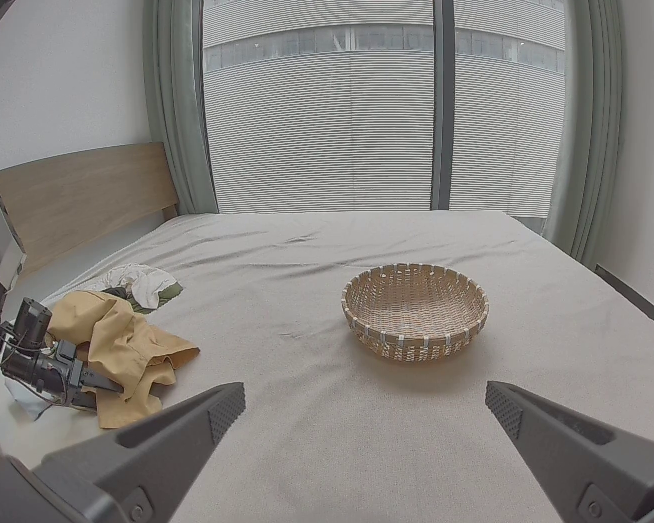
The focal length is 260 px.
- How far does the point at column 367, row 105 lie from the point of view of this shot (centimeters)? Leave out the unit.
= 128.3
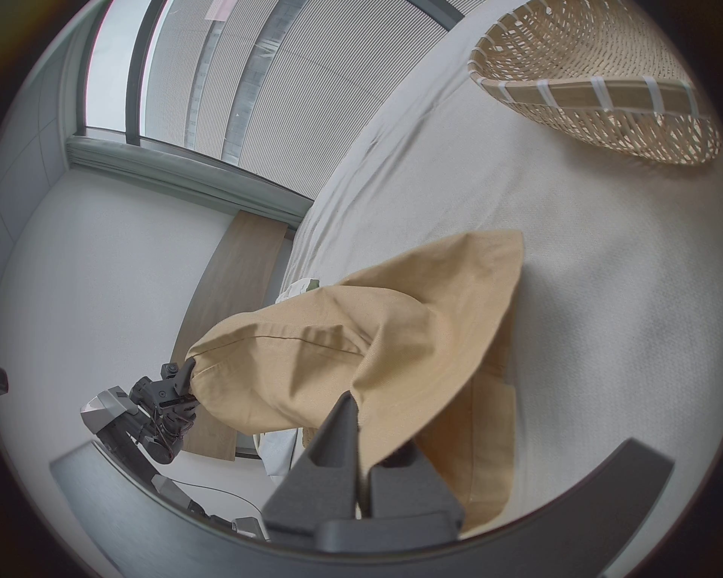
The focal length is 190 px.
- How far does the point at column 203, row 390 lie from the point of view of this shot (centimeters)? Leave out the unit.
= 19.6
